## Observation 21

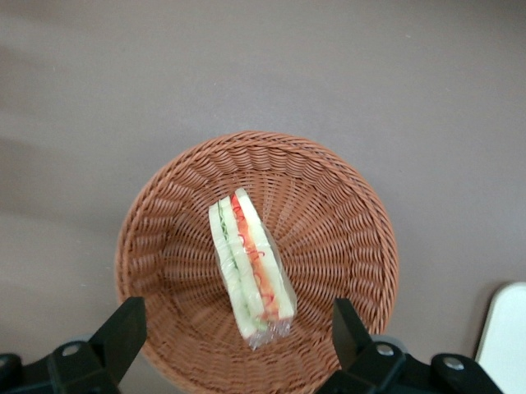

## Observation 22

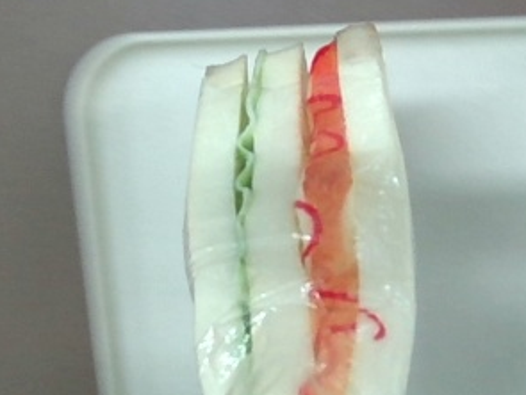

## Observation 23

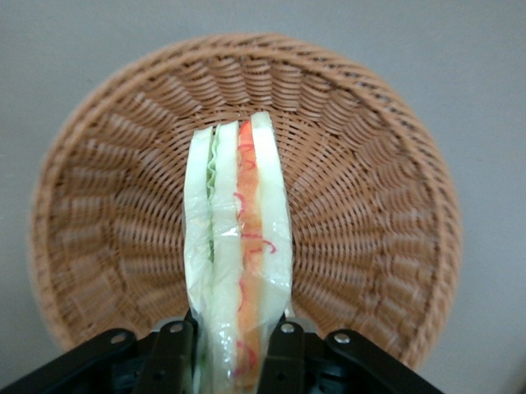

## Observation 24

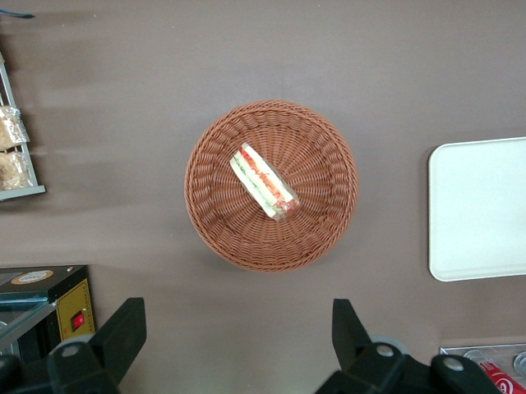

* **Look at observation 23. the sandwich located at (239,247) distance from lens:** 144 millimeters
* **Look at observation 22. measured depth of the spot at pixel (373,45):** 173 millimeters
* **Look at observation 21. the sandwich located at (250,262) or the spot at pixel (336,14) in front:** the sandwich located at (250,262)
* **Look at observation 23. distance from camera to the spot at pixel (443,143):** 260 millimeters
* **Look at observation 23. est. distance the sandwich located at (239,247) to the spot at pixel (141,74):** 129 millimeters
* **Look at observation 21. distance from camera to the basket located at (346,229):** 370 millimeters
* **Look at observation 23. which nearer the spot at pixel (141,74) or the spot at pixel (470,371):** the spot at pixel (141,74)
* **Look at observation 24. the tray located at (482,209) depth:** 601 millimeters
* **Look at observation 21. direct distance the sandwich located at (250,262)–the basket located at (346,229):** 141 millimeters
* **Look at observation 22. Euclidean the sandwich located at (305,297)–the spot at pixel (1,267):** 245 millimeters
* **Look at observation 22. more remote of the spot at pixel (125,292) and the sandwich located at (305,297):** the spot at pixel (125,292)
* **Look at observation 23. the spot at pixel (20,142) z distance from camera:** 255 millimeters
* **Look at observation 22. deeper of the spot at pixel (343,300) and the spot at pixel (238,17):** the spot at pixel (238,17)
